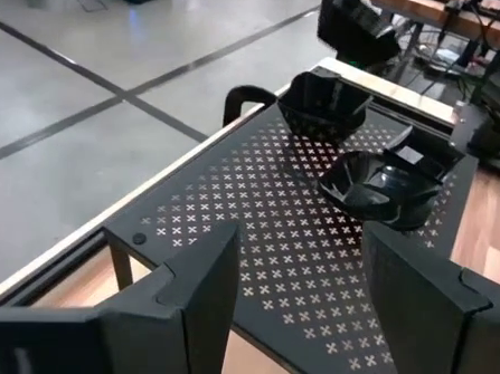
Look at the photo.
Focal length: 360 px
1. Tell me the width of the wavy-rimmed plate @ column 323, row 99 in the real world. Measure in cm.
9.5cm
2. What is the depth value of the wavy-rimmed plate @ column 323, row 99 (cm)?
41.3cm
